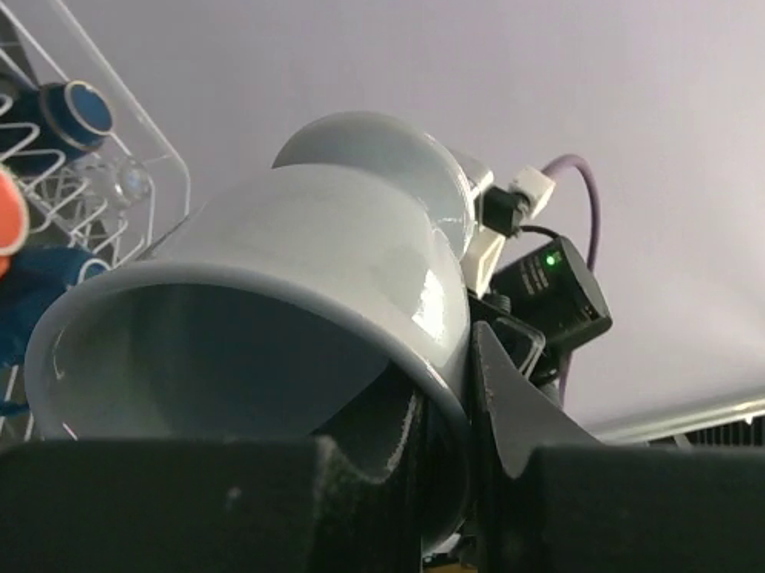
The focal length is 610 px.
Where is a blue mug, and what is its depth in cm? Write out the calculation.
Pixel: (69, 111)
Opposite edges: (47, 85), (47, 169)
Size in the image = 169 - 85 = 84 px
True size ~ 7.1 cm
Depth = focal length * true size / size in the image = 610 * 7.1 / 84 = 51.6 cm
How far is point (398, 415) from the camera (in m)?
0.088
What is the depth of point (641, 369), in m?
0.877
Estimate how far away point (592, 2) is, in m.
0.684
